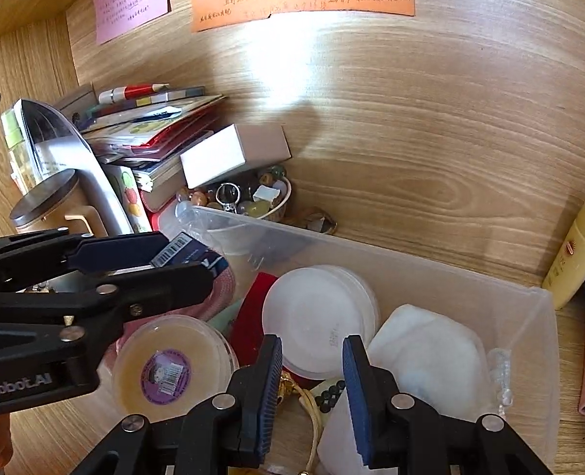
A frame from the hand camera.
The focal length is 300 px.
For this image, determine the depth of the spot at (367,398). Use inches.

2.9 in.

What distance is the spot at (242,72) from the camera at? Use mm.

The spot at (242,72) sits about 258 mm away.

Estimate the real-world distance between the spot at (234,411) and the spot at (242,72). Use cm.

It comes to 28.2 cm.

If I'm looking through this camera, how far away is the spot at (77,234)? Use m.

0.134 m from the camera.

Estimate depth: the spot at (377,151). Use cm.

The spot at (377,151) sits about 25.0 cm away.

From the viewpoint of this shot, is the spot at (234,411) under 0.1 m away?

Yep

